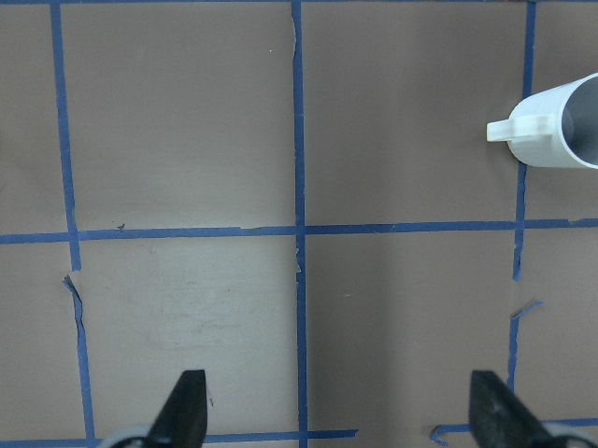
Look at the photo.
Prompt: What's the depth to the point at 259,318?
Options: 71.9 centimetres | 108.4 centimetres | 47.7 centimetres
Response: 47.7 centimetres

Prompt: From the camera, how far is the point at 110,272?
Options: 46.4 centimetres | 30.7 centimetres
Response: 46.4 centimetres

Prompt: What's the camera's distance to the point at 202,65?
Options: 95.2 centimetres | 20.3 centimetres | 9.4 centimetres | 44.0 centimetres
Response: 44.0 centimetres

Prompt: distance camera the point at 548,402
Options: 31.8 centimetres | 50.3 centimetres
Response: 50.3 centimetres

Prompt: How much is the distance from the point at 259,318 to the point at 421,138?
Options: 41.6 centimetres | 26.2 centimetres
Response: 26.2 centimetres

Prompt: Quick one: depth of the point at 496,347?
Options: 156.4 centimetres | 278.9 centimetres | 87.7 centimetres | 49.2 centimetres
Response: 49.2 centimetres

Prompt: Taking 20 centimetres as the threshold, is the point at 421,138 beyond it from the camera?
Options: No | Yes
Response: Yes

Prompt: distance from camera to the point at 157,399?
Options: 48.5 centimetres | 75.5 centimetres
Response: 48.5 centimetres

